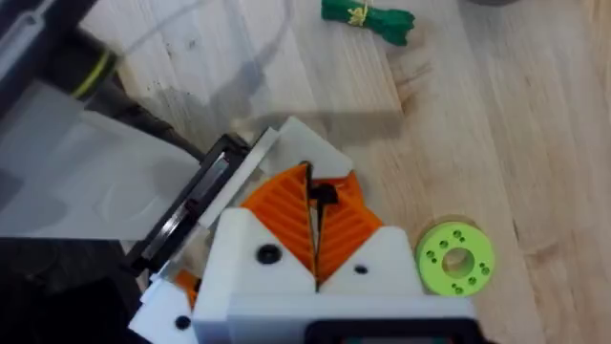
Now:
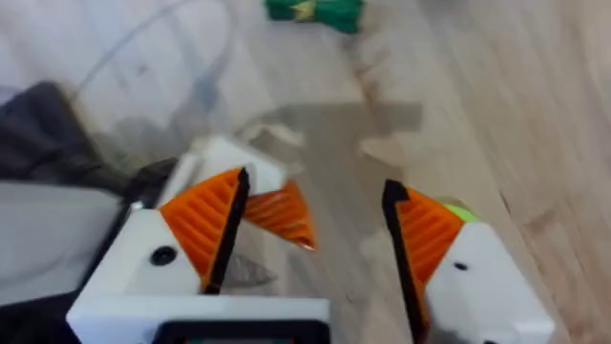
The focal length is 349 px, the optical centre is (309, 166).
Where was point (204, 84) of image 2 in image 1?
[251, 68]
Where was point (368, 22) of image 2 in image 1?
[414, 36]
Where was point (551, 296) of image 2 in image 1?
[543, 326]
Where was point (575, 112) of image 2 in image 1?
[593, 155]
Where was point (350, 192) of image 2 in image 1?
[371, 196]
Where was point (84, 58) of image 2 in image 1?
[137, 23]
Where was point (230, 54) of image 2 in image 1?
[280, 45]
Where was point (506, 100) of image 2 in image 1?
[531, 133]
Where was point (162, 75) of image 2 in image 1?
[211, 52]
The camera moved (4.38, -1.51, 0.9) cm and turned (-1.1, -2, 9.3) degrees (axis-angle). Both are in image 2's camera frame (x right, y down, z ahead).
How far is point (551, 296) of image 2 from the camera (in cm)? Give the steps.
Same point in image 1: (543, 326)
Lens distortion: small
Corrected for the turn = (543, 326) rotated by (1.1, 2, -9.3) degrees = (582, 281)
Disparity in x = 582 - 551 = 31 px
Pixels from centre = 582 - 309 = 273 px
Depth = (focal length * move right - pixels from centre * move ahead) / disparity = (349 * 4.38 - 273 * 0.9) / 31 = (1528.62 - 245.7) / 31 = 1282.92 / 31 = 41.4 cm
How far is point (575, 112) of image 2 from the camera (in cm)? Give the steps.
Same point in image 1: (593, 155)
Lens distortion: small
Corrected for the turn = (593, 155) rotated by (1.1, 2, -9.3) degrees = (608, 100)
Disparity in x = 608 - 575 = 33 px
Pixels from centre = 608 - 309 = 299 px
Depth = (focal length * move right - pixels from centre * move ahead) / disparity = (349 * 4.38 - 299 * 0.9) / 33 = (1528.62 - 269.1) / 33 = 1259.52 / 33 = 38.2 cm
